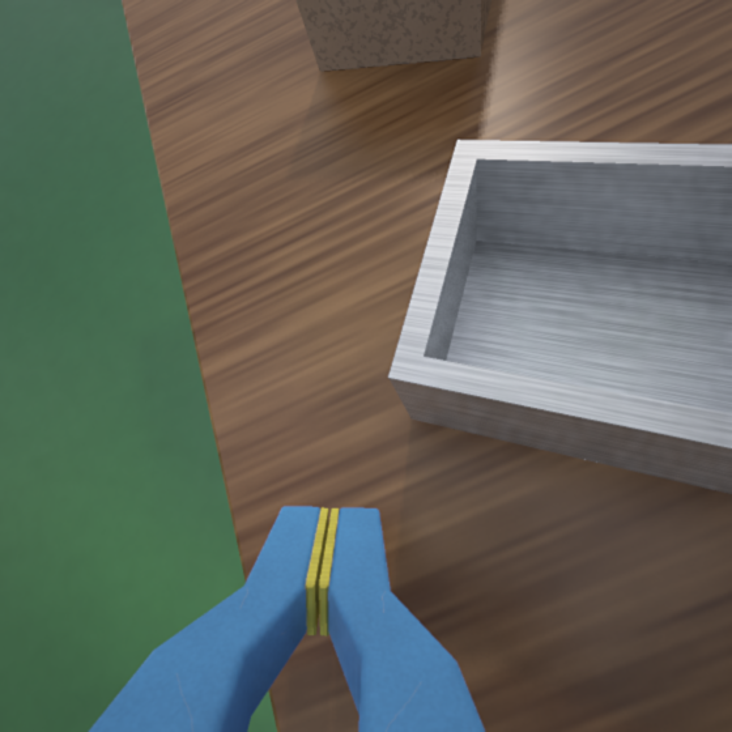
[request] Please give distance of the tray seen at (581, 305) from the spot at pixel (228, 218). Round it. Say it as you would aloud.
[reply] Fourteen centimetres.
[request] Roughly how far is the spot at pixel (218, 375) from the spot at pixel (162, 259) in the actual scene? Round it. Say it as you would aloud.
[reply] One hundred thirty-three centimetres.
[request] farther from camera: the tray seen at (581, 305) than the spot at pixel (162, 259)?
[reply] No.
[request] Which object has the greater depth, the spot at pixel (235, 475) or the spot at pixel (42, 75)?
[reply] The spot at pixel (42, 75).
[request] Let me know the depth of the spot at pixel (218, 375). Round it. Say it as you would aloud.
[reply] Fifteen centimetres.
